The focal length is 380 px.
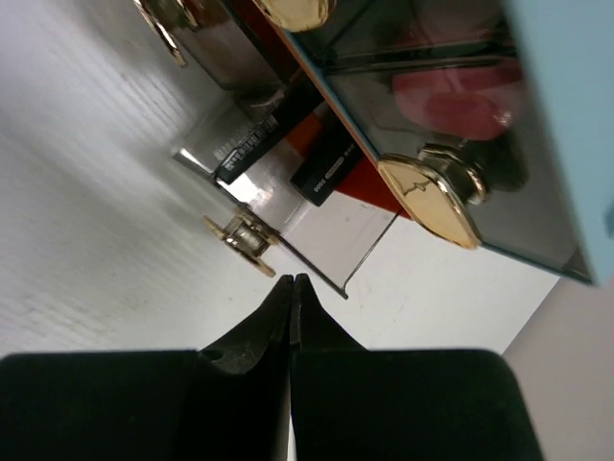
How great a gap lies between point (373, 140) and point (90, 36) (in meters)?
0.120

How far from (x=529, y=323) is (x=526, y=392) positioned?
8.0 centimetres

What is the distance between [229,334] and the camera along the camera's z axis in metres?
0.089

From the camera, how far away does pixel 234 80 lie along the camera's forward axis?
15.3cm

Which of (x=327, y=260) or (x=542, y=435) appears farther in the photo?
(x=542, y=435)

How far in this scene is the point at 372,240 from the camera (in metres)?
0.263

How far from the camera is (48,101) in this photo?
148 mm

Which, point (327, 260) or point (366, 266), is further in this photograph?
point (366, 266)

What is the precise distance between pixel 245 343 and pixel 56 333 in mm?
142

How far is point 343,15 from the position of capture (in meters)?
0.087

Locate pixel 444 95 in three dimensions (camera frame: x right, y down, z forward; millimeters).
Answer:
(31, -31, 85)

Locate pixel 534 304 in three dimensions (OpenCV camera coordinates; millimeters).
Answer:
(260, 82, 432)

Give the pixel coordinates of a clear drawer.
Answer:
(317, 226)

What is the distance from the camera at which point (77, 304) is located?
177mm

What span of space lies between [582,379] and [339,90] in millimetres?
415

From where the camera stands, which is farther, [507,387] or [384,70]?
[384,70]

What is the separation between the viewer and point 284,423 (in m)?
0.056

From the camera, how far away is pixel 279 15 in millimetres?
78
